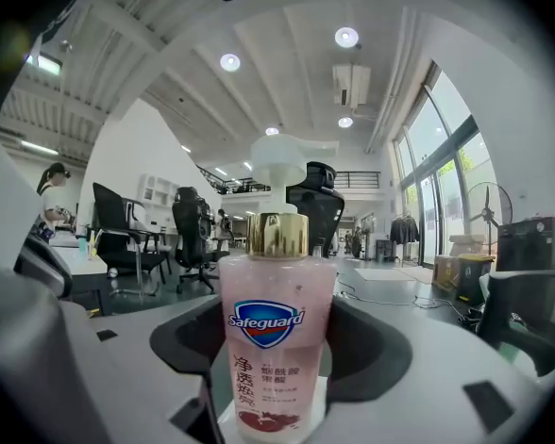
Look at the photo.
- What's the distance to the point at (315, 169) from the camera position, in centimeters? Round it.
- Close to 87 centimeters.
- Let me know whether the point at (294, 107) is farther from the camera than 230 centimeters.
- yep
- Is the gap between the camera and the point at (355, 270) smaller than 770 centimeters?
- yep
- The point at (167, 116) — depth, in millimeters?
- Maybe 4549 millimeters.
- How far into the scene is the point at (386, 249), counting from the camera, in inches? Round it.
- The point at (386, 249) sits about 180 inches away.
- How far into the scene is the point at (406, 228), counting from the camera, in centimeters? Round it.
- It's 334 centimeters away.
